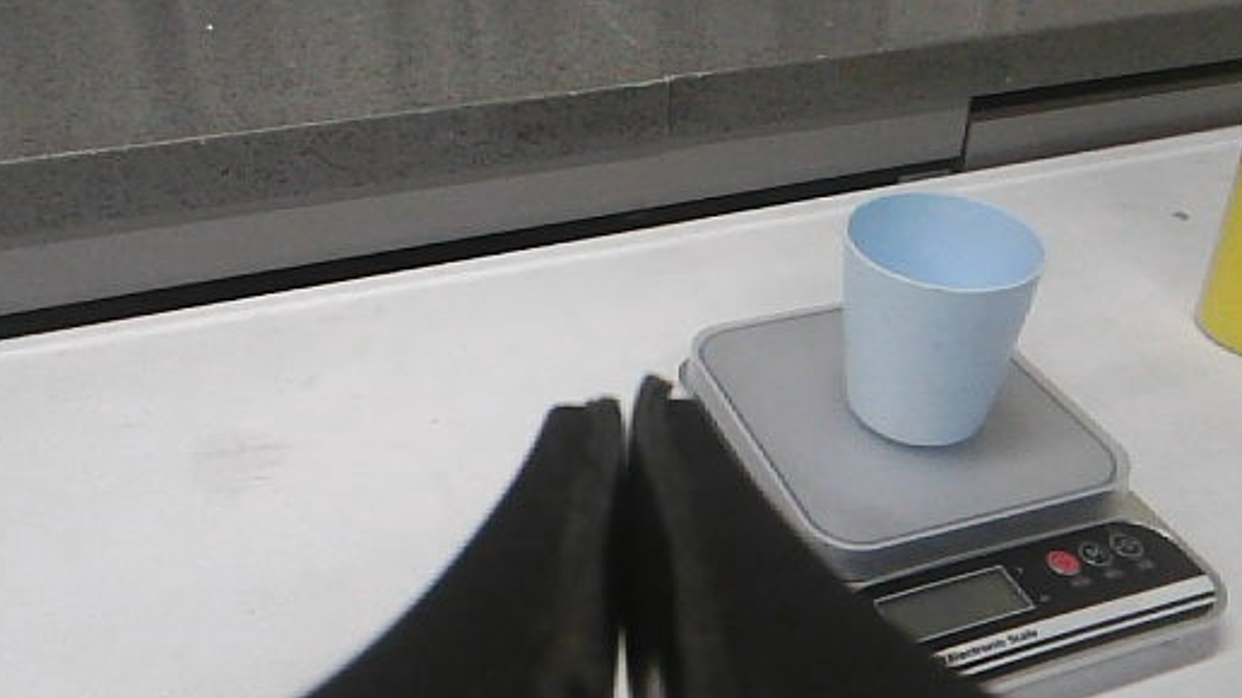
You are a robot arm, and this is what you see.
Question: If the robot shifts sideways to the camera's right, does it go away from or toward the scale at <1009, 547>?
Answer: toward

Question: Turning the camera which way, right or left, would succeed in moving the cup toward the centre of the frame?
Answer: right

